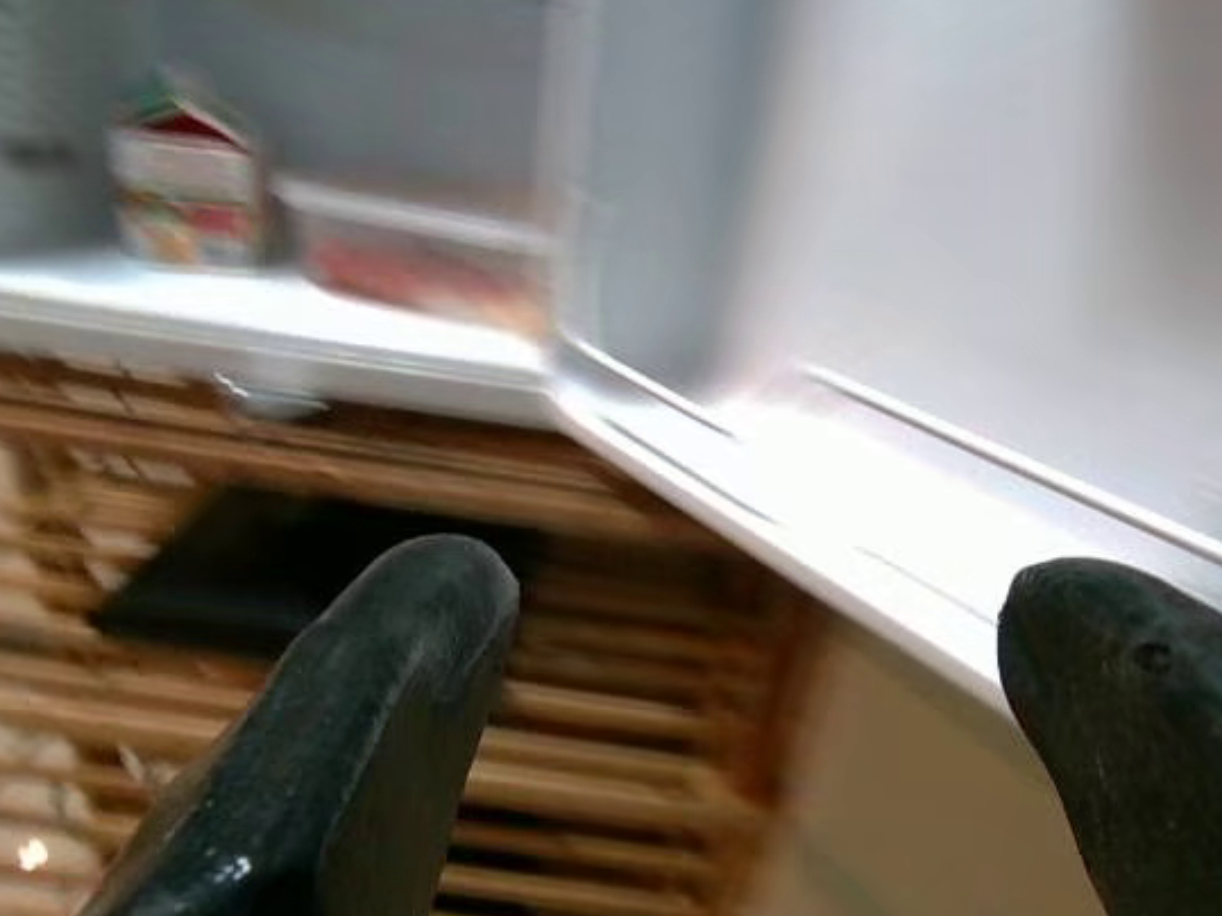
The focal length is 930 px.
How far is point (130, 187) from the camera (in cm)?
52.4
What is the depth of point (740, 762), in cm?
60.7
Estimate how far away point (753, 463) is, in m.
0.320
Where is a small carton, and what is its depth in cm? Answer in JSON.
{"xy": [180, 153], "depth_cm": 51.9}
